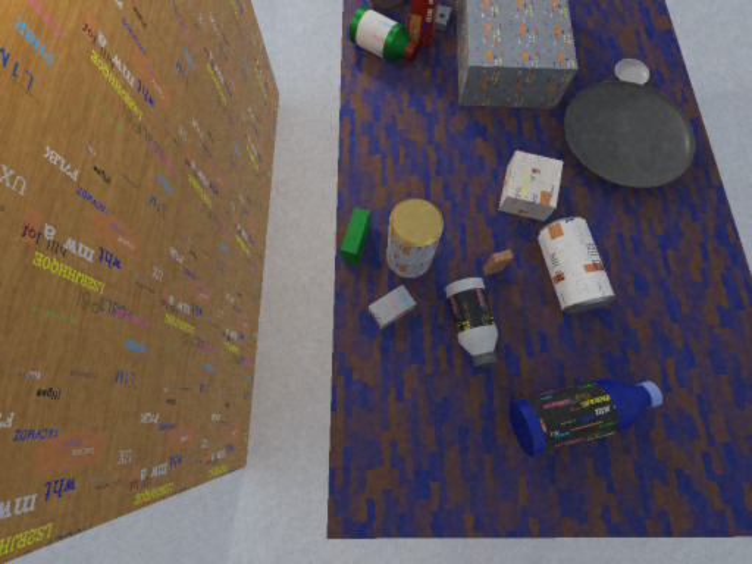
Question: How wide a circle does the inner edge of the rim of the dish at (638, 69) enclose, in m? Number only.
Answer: 0.06

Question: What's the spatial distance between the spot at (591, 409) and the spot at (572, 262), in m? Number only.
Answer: 0.19

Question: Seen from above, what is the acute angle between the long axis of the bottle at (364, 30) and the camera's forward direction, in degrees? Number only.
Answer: 56

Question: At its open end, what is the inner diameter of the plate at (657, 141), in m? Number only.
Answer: 0.20

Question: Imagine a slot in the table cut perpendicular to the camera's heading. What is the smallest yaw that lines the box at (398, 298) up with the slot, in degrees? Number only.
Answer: 34

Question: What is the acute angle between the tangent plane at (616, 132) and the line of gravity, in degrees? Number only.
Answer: 90

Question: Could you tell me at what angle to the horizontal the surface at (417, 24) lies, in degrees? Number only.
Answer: 90

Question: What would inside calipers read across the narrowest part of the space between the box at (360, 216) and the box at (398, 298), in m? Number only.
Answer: 0.07

